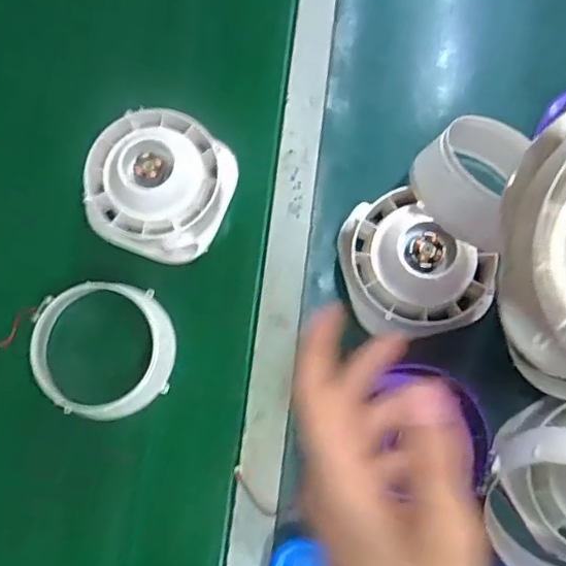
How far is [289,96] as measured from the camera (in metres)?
0.62

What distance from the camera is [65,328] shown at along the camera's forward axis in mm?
565

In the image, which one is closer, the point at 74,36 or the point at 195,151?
the point at 195,151

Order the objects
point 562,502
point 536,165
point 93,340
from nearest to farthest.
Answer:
point 536,165
point 562,502
point 93,340

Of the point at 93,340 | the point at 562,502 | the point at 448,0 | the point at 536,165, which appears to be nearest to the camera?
the point at 536,165

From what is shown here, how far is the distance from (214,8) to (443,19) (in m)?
0.27

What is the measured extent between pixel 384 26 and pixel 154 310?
39.6 cm

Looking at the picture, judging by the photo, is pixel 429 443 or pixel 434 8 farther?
pixel 434 8

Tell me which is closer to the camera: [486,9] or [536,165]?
[536,165]

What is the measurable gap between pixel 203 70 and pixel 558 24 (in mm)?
414

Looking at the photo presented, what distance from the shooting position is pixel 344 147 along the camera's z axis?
612 mm

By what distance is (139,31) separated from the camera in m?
0.72

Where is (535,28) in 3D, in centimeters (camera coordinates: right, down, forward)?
(27.9, -28.1, 65.6)

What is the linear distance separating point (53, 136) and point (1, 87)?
0.08 meters

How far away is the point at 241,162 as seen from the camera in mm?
793

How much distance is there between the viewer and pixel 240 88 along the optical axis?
29.56 inches

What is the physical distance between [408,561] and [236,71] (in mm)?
645

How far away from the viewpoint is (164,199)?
0.56m

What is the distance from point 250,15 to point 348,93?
0.18 m

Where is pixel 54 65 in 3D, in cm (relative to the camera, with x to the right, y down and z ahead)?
(-28.4, -27.0, 73.4)

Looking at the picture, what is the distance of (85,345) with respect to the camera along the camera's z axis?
565 mm

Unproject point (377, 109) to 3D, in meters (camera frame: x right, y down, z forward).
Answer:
(0.100, -0.183, 0.627)

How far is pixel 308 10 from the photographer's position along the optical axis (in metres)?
0.63
